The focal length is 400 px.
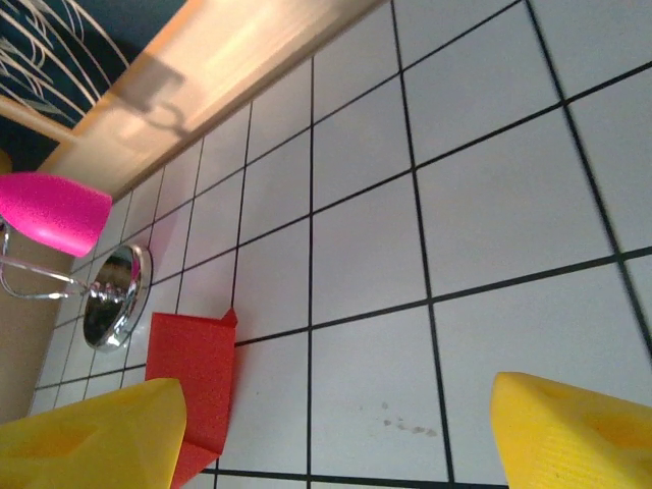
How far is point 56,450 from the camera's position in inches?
2.83

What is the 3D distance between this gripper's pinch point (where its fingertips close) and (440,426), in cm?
15.4

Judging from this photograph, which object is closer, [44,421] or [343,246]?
[44,421]

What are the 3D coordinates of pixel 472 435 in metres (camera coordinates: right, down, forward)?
(0.076, 0.097, 0.208)

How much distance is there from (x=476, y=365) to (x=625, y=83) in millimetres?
173

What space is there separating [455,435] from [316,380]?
10.5cm

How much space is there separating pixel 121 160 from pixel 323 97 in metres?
0.427

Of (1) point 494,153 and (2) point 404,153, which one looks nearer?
(1) point 494,153

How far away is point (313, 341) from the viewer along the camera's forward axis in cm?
30.0

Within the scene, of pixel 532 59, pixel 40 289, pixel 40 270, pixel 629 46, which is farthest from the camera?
pixel 40 289

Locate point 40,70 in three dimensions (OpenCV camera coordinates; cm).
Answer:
(-36.1, -22.5, 50.4)

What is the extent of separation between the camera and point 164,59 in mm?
485

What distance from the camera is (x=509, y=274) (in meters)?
0.223

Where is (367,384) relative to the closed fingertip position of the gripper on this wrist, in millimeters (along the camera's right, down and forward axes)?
(25, 53, 165)

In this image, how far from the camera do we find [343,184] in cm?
33.5

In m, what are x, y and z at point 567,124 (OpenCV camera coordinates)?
(0.139, -0.071, 0.229)

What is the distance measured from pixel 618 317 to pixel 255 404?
25.1 centimetres

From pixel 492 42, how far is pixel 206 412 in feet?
1.168

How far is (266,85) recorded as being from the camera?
0.482 metres

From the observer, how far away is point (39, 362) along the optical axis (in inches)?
27.02

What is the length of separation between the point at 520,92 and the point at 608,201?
0.314 feet

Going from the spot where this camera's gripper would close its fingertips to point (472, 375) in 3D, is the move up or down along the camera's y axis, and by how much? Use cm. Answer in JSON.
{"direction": "down", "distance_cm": 3.4}

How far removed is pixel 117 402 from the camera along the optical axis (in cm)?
7.8

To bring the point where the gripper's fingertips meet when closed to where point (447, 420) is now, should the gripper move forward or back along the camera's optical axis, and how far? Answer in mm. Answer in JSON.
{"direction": "forward", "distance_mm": 125}

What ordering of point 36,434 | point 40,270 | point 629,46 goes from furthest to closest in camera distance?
1. point 40,270
2. point 629,46
3. point 36,434

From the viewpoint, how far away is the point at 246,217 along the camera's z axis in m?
0.415

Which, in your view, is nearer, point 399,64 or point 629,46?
point 629,46
